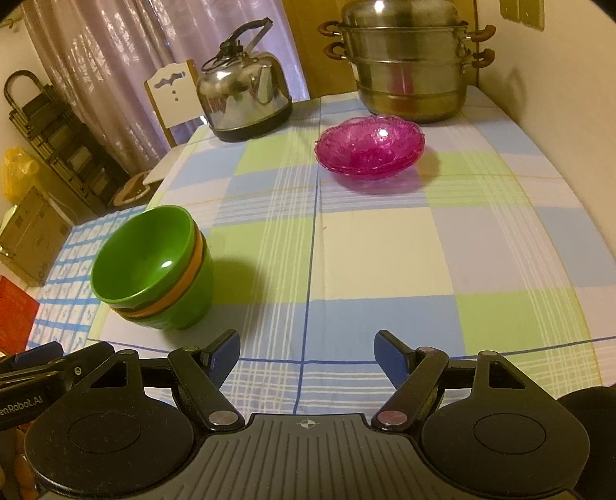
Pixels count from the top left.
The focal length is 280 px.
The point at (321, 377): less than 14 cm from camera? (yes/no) no
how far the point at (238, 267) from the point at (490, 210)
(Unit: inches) approximately 14.7 in
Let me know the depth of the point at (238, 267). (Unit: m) approximately 0.402 m
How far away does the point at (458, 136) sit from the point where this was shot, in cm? approximately 47.3 cm
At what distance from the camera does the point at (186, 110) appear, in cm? approximately 144.4 cm
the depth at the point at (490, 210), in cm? approximately 35.0 cm
